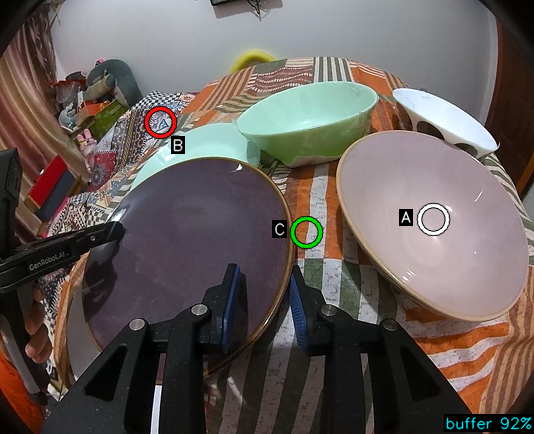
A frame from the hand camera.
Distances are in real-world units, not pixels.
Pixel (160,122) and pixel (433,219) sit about 82.1 cm from each other.
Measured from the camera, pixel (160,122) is 64.1 cm away.
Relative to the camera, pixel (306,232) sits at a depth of 13.9 cm.
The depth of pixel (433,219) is 12.4 cm.
